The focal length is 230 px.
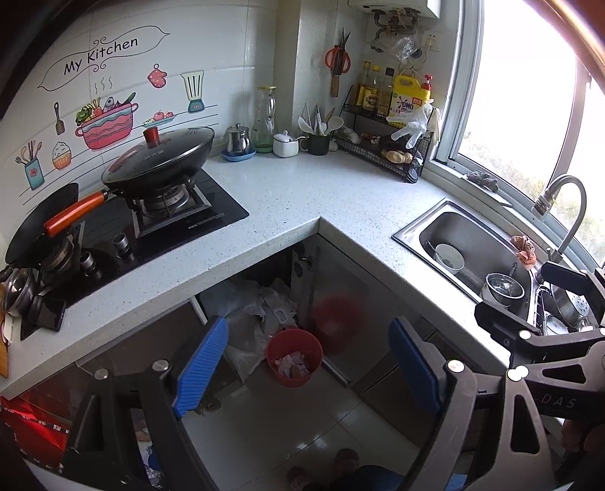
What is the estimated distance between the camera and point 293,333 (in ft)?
3.007

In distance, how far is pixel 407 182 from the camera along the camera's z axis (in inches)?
29.84

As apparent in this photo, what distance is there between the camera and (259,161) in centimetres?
77.4

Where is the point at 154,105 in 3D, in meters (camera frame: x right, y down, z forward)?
(-0.498, -0.494, 0.527)

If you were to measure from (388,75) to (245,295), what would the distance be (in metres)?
0.968

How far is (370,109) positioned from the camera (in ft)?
2.507

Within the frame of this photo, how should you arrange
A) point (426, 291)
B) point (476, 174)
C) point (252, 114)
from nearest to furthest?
point (426, 291), point (476, 174), point (252, 114)

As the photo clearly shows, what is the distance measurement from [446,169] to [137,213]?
103.9 centimetres

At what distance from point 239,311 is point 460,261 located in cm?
78.1

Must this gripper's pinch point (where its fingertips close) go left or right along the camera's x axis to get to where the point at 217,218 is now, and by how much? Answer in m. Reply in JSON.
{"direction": "left", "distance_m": 0.202}

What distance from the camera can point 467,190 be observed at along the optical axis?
683 millimetres

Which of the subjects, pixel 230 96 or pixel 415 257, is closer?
pixel 415 257

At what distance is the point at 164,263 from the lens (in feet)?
1.319

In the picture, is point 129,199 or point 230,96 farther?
point 230,96

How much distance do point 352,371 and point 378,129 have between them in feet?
3.239

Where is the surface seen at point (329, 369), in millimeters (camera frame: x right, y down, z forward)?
(114, 547, 992)

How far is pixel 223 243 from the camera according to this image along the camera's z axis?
458mm

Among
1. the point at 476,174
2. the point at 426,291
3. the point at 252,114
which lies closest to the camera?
the point at 426,291

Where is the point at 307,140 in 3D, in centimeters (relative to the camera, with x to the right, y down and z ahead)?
(1.1, -44.1, 82.7)

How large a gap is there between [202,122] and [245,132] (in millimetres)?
175

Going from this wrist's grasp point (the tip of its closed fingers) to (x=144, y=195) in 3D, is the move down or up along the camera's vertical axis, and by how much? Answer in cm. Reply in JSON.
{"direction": "up", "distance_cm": 16.2}

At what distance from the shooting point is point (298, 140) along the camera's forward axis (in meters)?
0.810

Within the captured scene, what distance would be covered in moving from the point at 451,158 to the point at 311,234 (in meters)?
0.702

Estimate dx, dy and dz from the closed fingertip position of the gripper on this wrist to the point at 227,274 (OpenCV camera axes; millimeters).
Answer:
(-157, 8, 316)

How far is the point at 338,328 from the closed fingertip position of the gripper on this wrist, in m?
0.654

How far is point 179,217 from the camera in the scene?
0.495 meters

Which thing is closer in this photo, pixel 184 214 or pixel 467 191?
pixel 184 214
